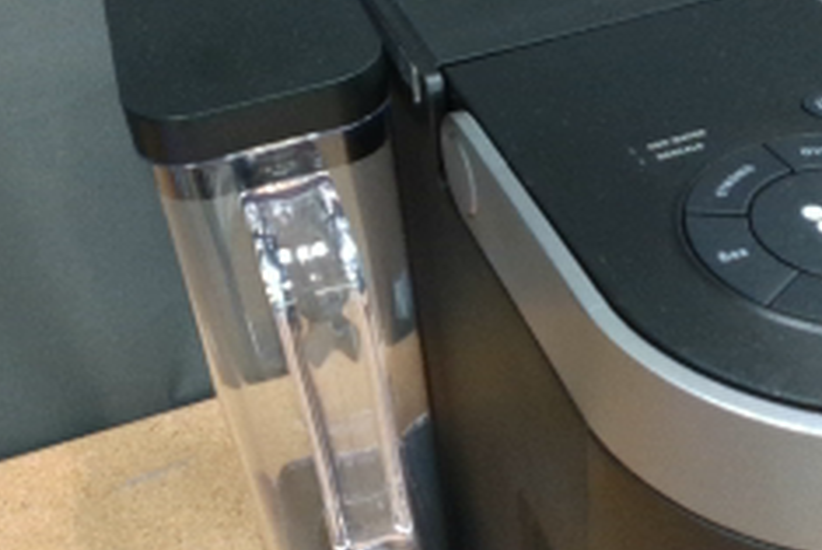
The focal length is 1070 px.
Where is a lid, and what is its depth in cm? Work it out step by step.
Location: (246, 47)
Edge pixels: (118, 72), (362, 11)
Apparent span = √((362 - 118)² + (72 - 11)²) = 252 px
True span ≈ 7.5 cm
Depth = focal length × true span / apparent span = 1070 × 7.5 / 252 = 31.8 cm
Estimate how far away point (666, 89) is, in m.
0.274
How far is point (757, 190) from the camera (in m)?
0.236
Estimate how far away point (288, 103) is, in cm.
29.7
